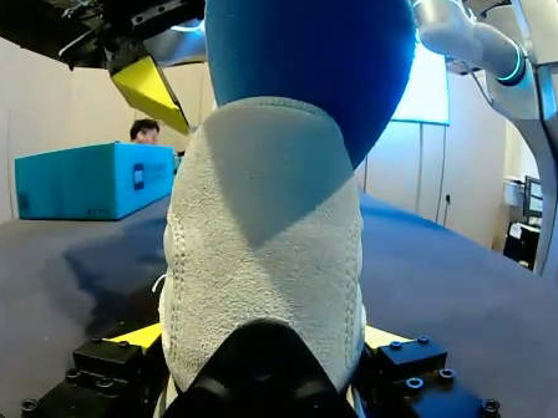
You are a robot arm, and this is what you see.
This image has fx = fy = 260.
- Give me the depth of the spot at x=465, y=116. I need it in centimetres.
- 199.7 centimetres.
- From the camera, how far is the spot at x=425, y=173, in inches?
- 85.3 inches.
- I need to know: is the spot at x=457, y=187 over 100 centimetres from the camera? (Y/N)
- Y.
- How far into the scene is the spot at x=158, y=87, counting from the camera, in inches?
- 4.1 inches.
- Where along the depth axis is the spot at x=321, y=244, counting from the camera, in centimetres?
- 7.8 centimetres.
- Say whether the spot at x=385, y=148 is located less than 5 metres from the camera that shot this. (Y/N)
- Y.
